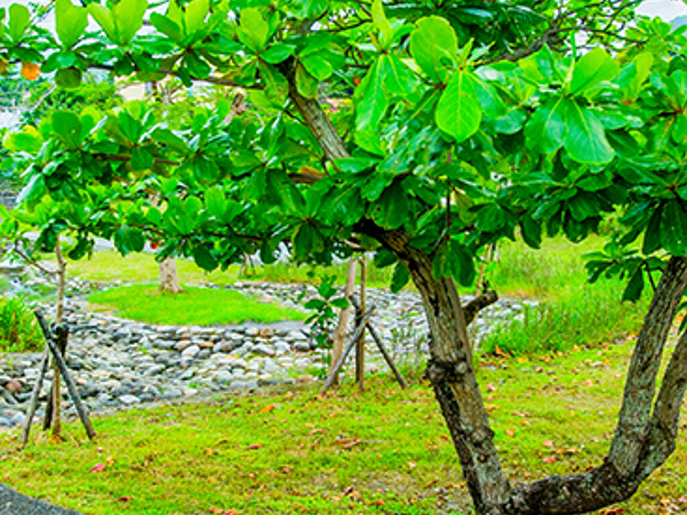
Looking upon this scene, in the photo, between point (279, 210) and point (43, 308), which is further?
point (43, 308)

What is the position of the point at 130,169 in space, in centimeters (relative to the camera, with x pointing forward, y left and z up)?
(377, 90, 37)

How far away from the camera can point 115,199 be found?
505 cm

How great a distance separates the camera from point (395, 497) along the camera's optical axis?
18.5 ft

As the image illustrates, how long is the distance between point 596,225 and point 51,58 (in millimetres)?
1983

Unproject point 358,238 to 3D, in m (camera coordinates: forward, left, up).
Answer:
(4.15, -0.06, 0.09)

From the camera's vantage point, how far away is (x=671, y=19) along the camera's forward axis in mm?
4866

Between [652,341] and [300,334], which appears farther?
[300,334]

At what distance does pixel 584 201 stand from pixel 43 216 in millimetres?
2863

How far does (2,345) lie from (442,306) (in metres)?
8.87

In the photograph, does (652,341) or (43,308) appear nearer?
(652,341)

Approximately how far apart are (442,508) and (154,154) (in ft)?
9.55

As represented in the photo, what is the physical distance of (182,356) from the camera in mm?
11603

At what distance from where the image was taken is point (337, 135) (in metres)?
3.83

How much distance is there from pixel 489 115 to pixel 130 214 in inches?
117

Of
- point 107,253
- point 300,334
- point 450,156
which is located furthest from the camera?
point 107,253

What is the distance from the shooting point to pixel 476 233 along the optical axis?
3638 millimetres

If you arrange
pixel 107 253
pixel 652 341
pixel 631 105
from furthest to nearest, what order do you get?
pixel 107 253 → pixel 652 341 → pixel 631 105

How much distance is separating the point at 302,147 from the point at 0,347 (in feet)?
30.6

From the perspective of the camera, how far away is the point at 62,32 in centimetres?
262

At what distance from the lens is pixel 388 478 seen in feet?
19.8

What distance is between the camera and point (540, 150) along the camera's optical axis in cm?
243

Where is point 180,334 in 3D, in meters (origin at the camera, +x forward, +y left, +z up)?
(12.81, 2.33, -1.08)
